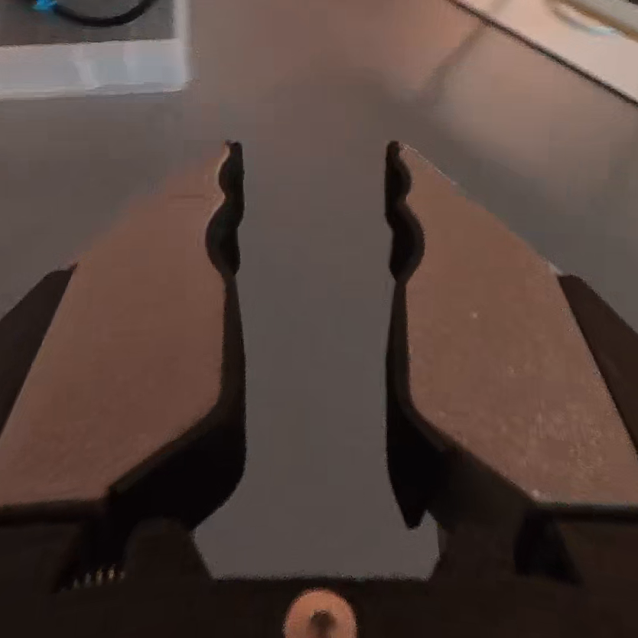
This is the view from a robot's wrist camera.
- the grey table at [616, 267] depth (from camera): 0.378 m
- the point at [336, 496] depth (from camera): 0.318 m
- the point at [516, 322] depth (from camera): 0.087 m
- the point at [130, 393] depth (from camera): 0.077 m
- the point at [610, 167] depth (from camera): 0.410 m
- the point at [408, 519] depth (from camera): 0.301 m
